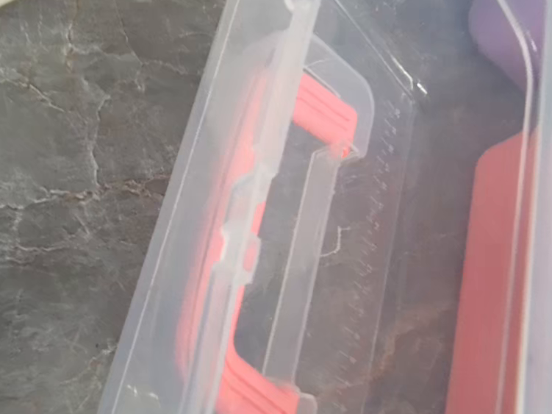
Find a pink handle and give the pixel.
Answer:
(259, 271)

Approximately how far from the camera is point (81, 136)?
0.650 ft

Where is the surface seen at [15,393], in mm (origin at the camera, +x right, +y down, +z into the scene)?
(-92, 62, 155)

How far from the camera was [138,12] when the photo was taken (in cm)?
23.1

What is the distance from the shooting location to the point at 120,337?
18.3 centimetres

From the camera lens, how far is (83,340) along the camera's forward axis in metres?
0.175

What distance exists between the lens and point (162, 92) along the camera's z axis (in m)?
0.226

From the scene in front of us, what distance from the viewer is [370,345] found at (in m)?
0.237

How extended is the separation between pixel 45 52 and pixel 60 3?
0.96 inches

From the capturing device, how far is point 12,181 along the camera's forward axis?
17.6 centimetres

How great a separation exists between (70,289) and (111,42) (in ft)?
0.348

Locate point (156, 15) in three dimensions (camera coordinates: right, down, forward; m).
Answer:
(-0.056, -0.083, 0.236)

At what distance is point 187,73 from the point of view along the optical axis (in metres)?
0.236
